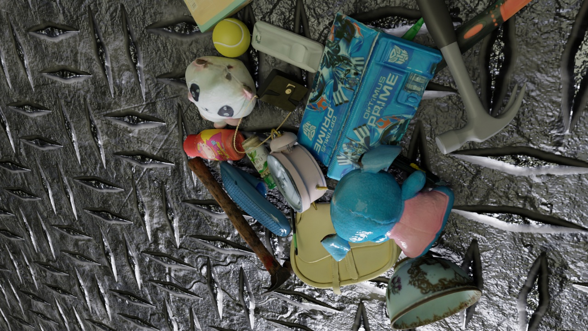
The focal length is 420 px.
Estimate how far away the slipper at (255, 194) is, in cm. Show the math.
Edges: (220, 165), (291, 230)
True span across the line of sight ≈ 19.2 cm
Span in the image = √((291 - 220)² + (230 - 165)²) = 96 px
Depth = focal length × true span / span in the image = 420 × 19.2 / 96 = 84.0 cm
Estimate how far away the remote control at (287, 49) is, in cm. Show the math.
Edges: (253, 31), (320, 59)
True span across the line of sight ≈ 12.4 cm
Span in the image = √((320 - 253)² + (59 - 31)²) = 73 px
Depth = focal length × true span / span in the image = 420 × 12.4 / 73 = 71.3 cm
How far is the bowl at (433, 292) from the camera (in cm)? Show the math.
Edges: (386, 292), (481, 292)
True span across the line of sight ≈ 16.5 cm
Span in the image = 481 - 386 = 95 px
Depth = focal length × true span / span in the image = 420 × 16.5 / 95 = 72.9 cm
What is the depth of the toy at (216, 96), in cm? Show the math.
Edges: (218, 56), (218, 128)
True span across the line of sight ≈ 13.4 cm
Span in the image = 128 - 56 = 72 px
Depth = focal length × true span / span in the image = 420 × 13.4 / 72 = 78.2 cm
